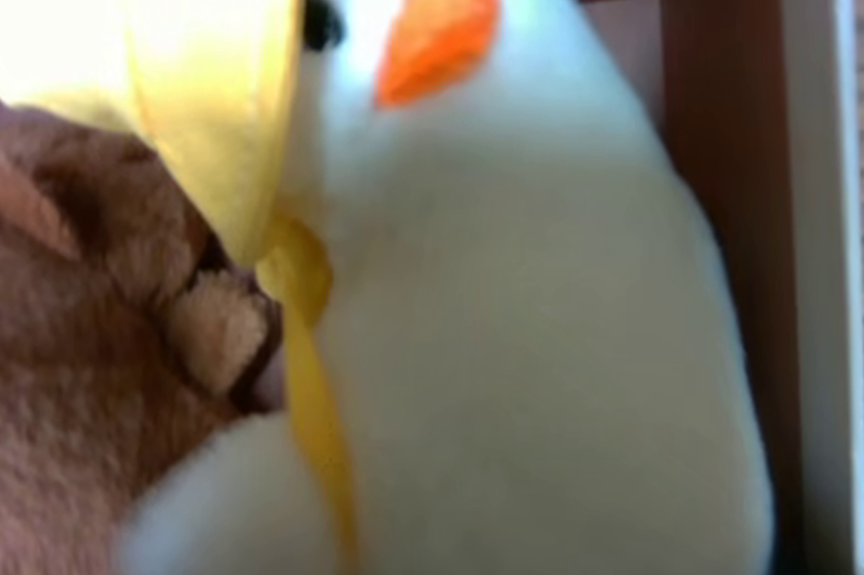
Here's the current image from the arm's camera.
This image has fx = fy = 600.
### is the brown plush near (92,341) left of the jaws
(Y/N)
Y

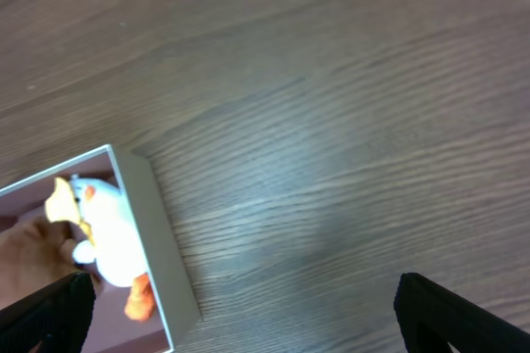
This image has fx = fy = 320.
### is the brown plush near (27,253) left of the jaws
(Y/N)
Y

